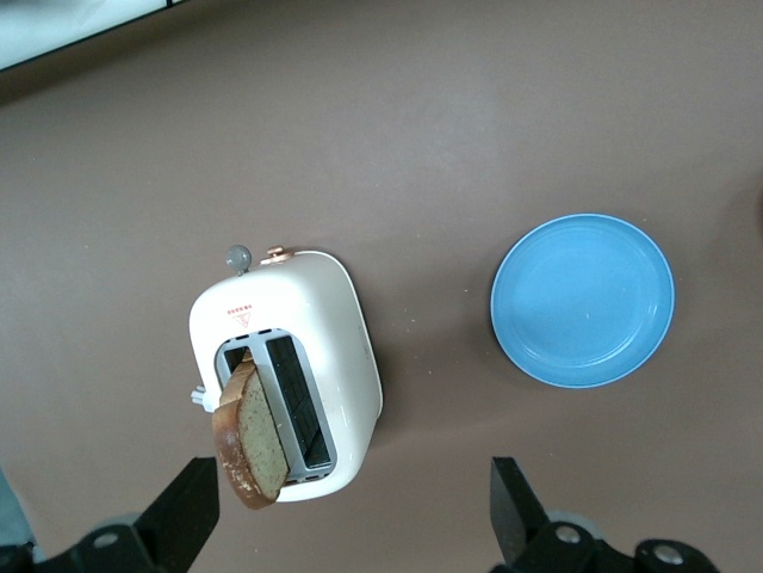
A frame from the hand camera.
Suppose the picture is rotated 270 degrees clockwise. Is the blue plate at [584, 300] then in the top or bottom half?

top

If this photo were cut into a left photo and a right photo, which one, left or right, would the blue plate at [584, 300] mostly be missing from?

left

